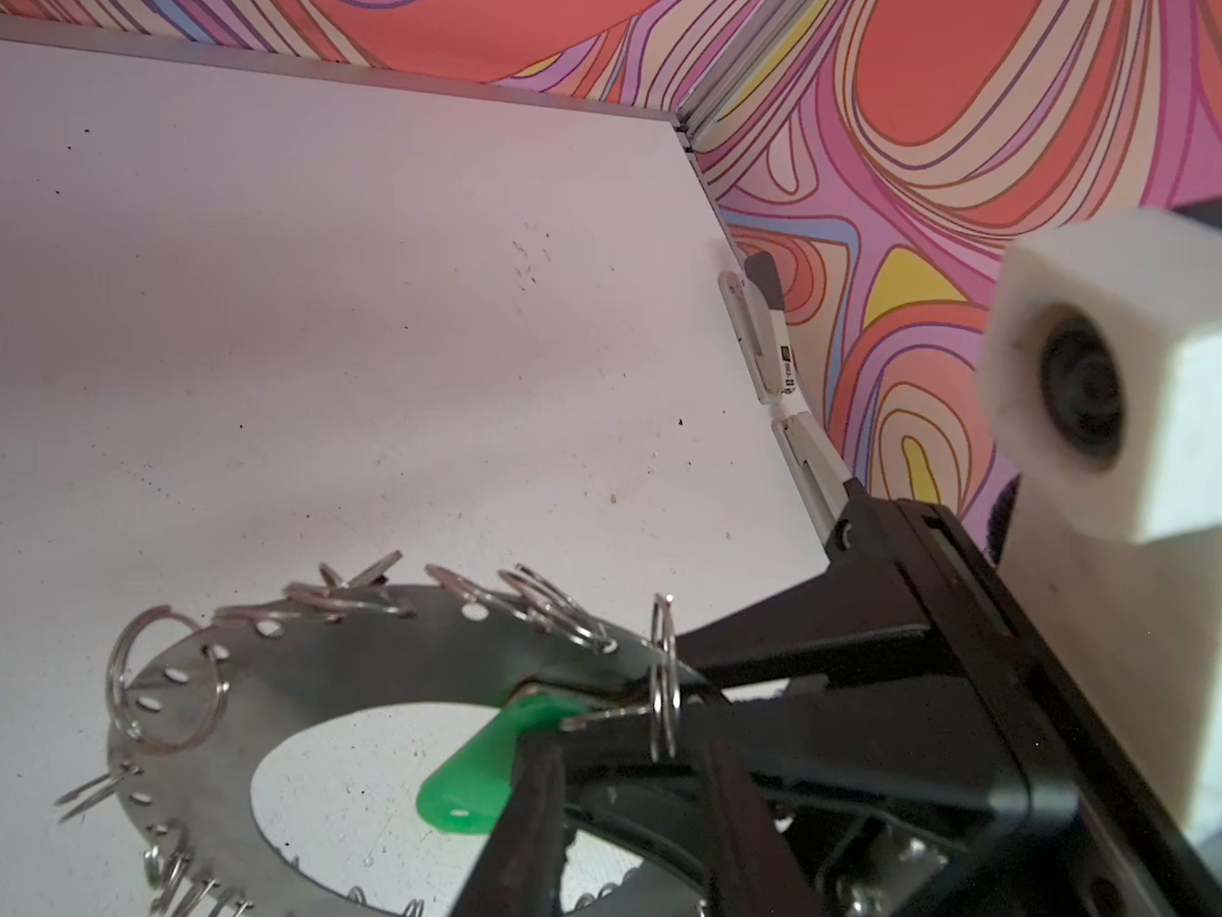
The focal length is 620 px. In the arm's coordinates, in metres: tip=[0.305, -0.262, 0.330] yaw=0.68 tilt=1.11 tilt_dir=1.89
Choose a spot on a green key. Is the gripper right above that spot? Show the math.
Green key: pixel (475, 776)
Where the gripper would land: (586, 782)
Error right in the picture ≈ -0.009 m
Error up in the picture ≈ 0.001 m
Picture right, in the arm's axes = (cos(yaw), sin(yaw)) = (cos(0.68), sin(0.68)) = (0.778, 0.629)
Picture up, in the arm's axes = (-sin(yaw), cos(yaw)) = (-0.629, 0.778)
Move = error right * picture right + error up * picture up = -0.009 * (0.778, 0.629) + 0.001 * (-0.629, 0.778) = (-0.008, -0.005) m
Goal = tip + move = (0.305, -0.262) + (-0.008, -0.005) = (0.297, -0.267) m
Length of the move = sqrt((-0.008)^2 + (-0.005)^2) = 0.009 m
Lined up (within 0.02 m)? 0.009 < 0.02, so yes
